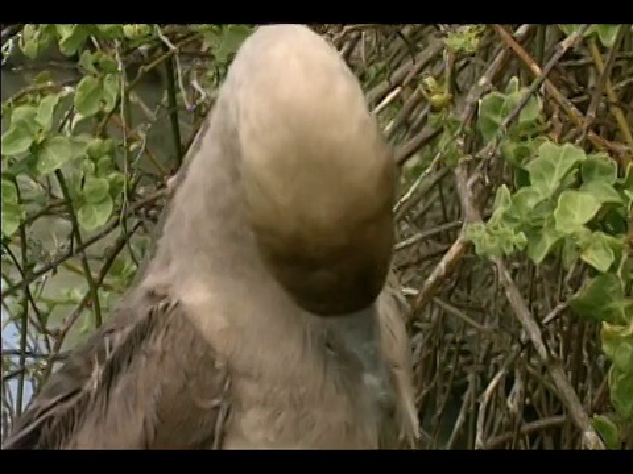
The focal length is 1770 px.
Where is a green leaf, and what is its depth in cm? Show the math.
Position in the image: (553, 166)
Opposite edges: (534, 186), (572, 145)
Apparent size = sqrt((572 - 534)^2 + (186 - 145)^2) = 56 px
Actual size: about 2.8 cm
Distance from the camera = focal length * actual size / apparent size = 1770 * 2.8 / 56 = 88.5 cm
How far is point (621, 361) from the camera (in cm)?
87.1
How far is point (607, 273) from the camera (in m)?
0.88
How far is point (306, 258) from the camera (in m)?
0.79
